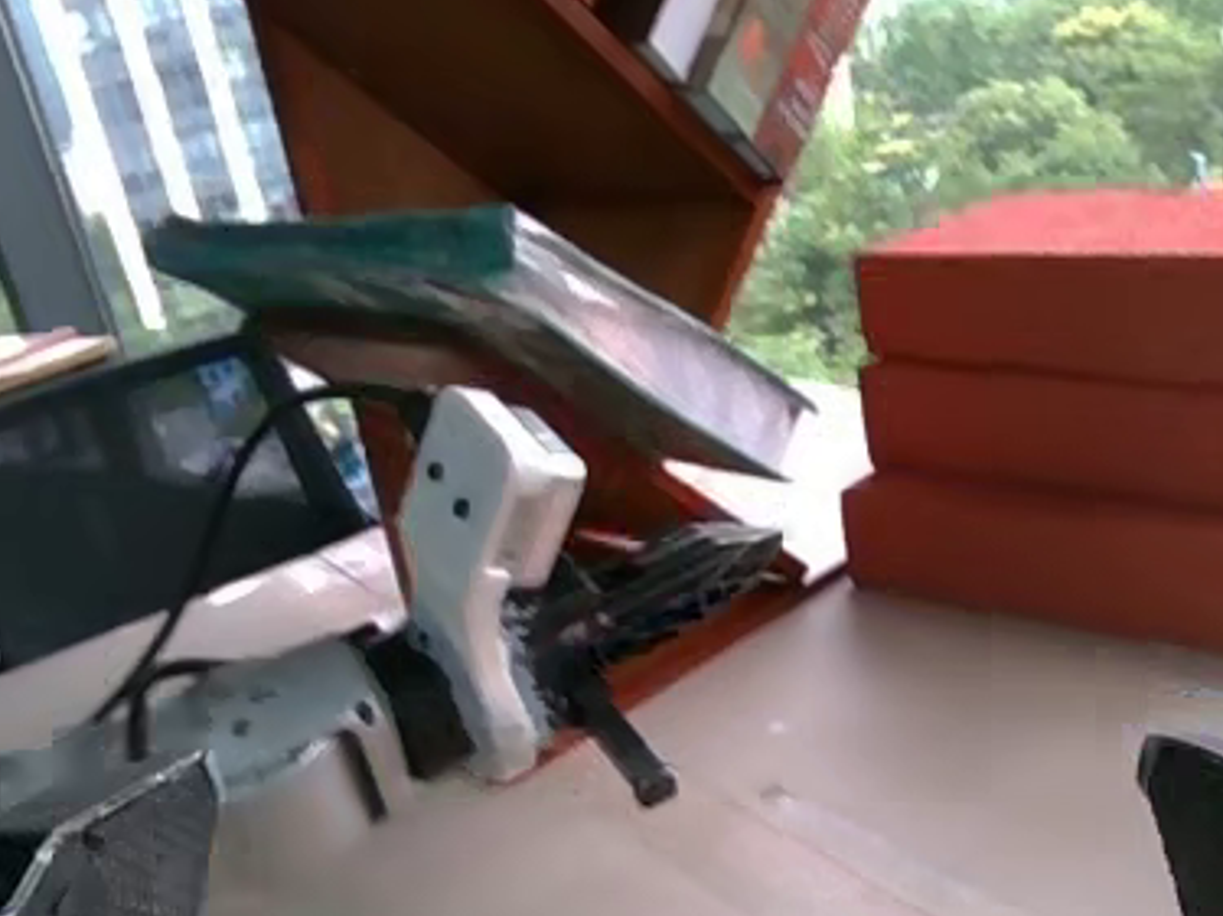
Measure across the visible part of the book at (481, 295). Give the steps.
True size ≈ 20.7 cm
Edges: (269, 222), (815, 410)
Apparent size = √((815 - 269)² + (410 - 222)²) = 577 px
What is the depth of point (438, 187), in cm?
63.2
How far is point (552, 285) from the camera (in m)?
0.394
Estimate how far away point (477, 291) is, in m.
0.394
